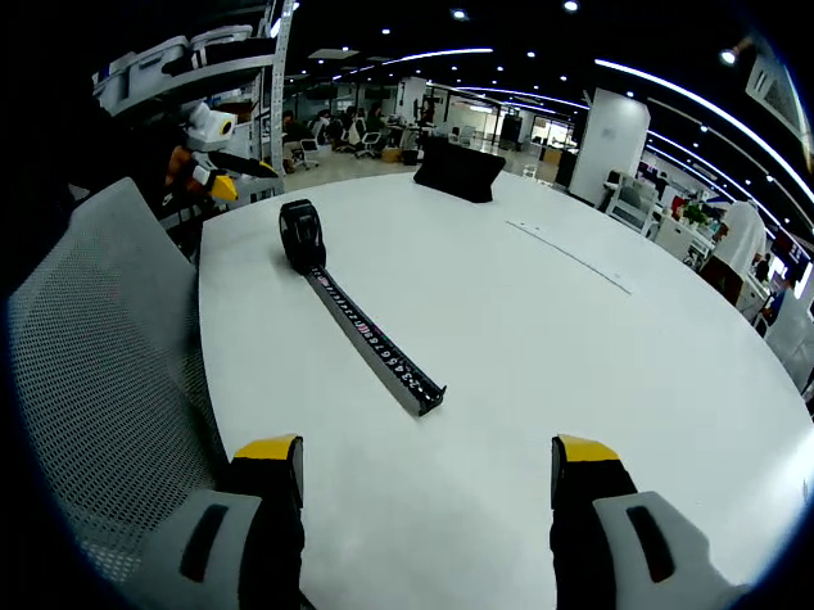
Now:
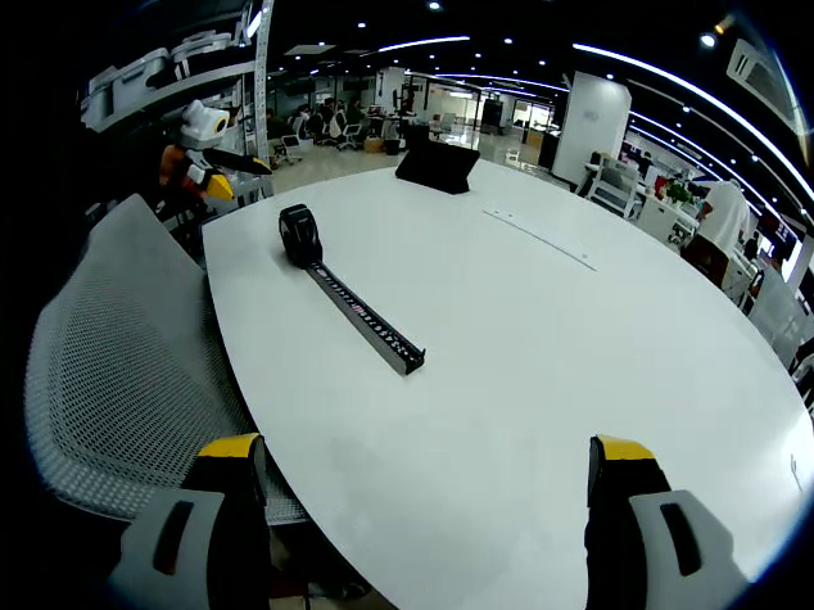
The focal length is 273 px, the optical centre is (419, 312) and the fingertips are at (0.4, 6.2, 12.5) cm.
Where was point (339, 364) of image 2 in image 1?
[335, 396]
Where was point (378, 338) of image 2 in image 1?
[384, 367]
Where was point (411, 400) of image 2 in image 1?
[425, 448]
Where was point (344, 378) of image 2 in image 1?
[340, 415]
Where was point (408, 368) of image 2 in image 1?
[422, 409]
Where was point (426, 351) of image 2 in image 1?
[447, 388]
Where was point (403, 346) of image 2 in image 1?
[418, 379]
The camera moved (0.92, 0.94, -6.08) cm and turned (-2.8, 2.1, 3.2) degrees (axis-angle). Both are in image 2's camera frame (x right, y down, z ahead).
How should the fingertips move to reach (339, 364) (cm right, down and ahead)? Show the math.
Match in image 1: (335, 396)
Lens distortion: too large to triangulate
Depth ~ 27.4 cm
Right of the camera ~ -8.3 cm
Down from the camera ~ 5.4 cm
Offset = (right, down, depth) - fingertips = (-8.3, 5.4, 27.4) - (0.4, 6.2, 12.5) = (-8.7, -0.8, 14.9) cm
Would the fingertips close on that exact spot? no
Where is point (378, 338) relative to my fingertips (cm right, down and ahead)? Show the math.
Match in image 1: (384, 367)
Lens distortion: small
Without the rotation = (384, 367) rotated by (2.8, -2.1, -3.2) degrees = (377, 356)
Disparity in y = 356 - 338 = 18 px
Pixels from centre = 356 - 312 = 44 px
Depth = (focal length * move down - pixels from centre * move ahead) / disparity = (273 * 0.94 - 44 * (-6.08)) / 18 = (256.62 - (-267.52)) / 18 = 524.14 / 18 = 29.1 cm
Right of the camera = (x - centre x) * depth / focal length = (378 - 419) * 29.1 / 273 = -4.4 cm
Down from the camera = (y - centre y) * depth / focal length = (338 - 312) * 29.1 / 273 = 2.8 cm
Offset = (right, down, depth) - fingertips = (-4.4, 2.8, 29.1) - (0.4, 6.2, 12.5) = (-4.8, -3.4, 16.6) cm
Would the fingertips close on that exact spot? no
